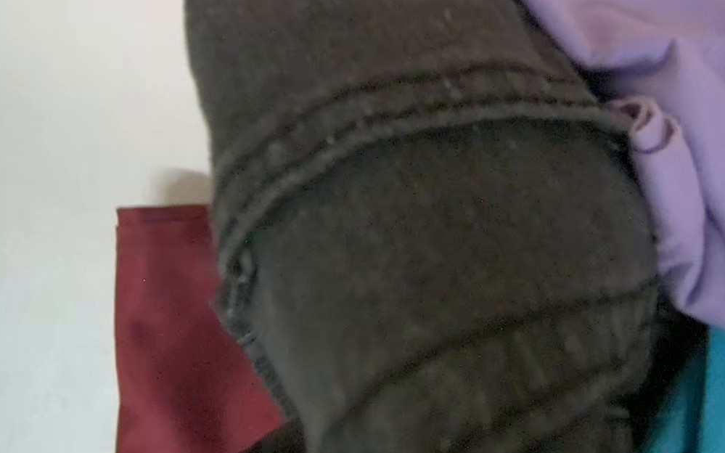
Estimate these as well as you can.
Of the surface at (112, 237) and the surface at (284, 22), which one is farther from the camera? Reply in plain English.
Comparing how far the surface at (284, 22) and the surface at (112, 237) are from the camera, the farther is the surface at (112, 237).

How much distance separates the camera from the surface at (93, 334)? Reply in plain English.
Looking through the camera, the surface at (93, 334) is about 23.6 cm away.

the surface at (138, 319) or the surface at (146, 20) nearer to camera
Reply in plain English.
Measured from the camera, the closer of the surface at (138, 319) and the surface at (146, 20) is the surface at (138, 319).

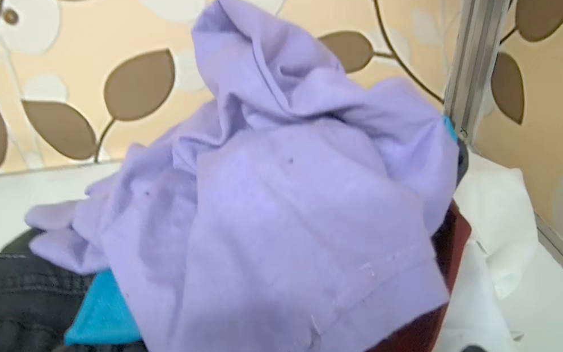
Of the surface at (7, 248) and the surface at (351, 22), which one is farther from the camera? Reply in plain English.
Comparing how far the surface at (351, 22) and the surface at (7, 248) are from the camera, the farther is the surface at (351, 22).

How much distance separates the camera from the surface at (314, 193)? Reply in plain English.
Looking through the camera, the surface at (314, 193) is about 16.8 cm away.

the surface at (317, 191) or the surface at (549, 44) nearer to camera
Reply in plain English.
Measured from the camera, the closer of the surface at (317, 191) and the surface at (549, 44) is the surface at (317, 191).

